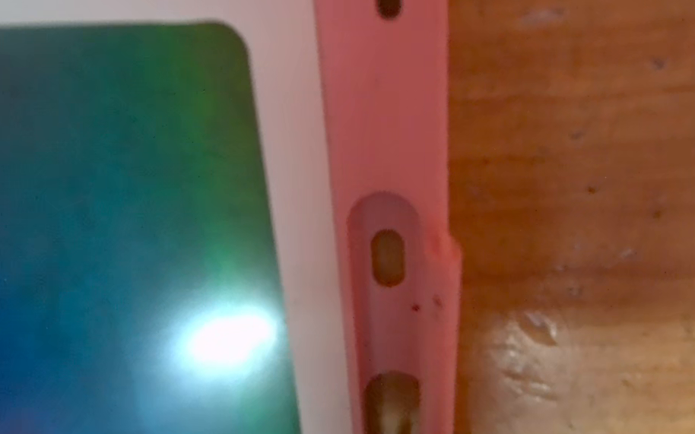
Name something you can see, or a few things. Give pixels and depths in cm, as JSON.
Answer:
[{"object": "pink stylus", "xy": [439, 375], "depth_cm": 8.2}]

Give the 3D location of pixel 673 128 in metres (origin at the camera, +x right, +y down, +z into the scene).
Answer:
(0.046, -0.012, 0.065)

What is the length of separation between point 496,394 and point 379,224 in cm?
3.7

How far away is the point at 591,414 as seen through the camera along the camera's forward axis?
86mm

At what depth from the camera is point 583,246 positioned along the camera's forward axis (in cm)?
7.4

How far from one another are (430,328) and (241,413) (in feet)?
0.122

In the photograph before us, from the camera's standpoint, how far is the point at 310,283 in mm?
81

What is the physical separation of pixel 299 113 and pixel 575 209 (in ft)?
0.137

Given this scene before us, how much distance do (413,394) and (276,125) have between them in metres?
0.047

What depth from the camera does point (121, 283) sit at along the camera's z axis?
0.084m

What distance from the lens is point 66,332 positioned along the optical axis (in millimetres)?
89

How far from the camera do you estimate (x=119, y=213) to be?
7.9cm

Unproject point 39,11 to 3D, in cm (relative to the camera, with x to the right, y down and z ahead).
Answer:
(-3.7, -2.4, 6.9)

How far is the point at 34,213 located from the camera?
0.081 metres

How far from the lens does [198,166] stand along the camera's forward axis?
75 mm

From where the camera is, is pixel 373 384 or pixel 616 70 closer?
pixel 616 70

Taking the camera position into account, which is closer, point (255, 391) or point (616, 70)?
point (616, 70)

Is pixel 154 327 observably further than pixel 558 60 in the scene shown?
Yes
